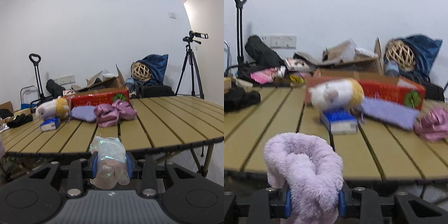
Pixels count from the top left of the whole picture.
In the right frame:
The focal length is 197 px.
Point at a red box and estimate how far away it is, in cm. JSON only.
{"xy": [391, 90], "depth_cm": 51.6}
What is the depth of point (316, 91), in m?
0.356
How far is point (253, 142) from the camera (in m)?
0.304
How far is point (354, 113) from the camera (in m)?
0.462
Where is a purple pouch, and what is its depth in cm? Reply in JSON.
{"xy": [388, 112], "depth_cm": 40.1}
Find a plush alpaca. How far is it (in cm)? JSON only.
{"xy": [336, 94], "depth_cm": 34.9}
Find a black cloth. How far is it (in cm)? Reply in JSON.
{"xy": [236, 99], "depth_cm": 43.8}
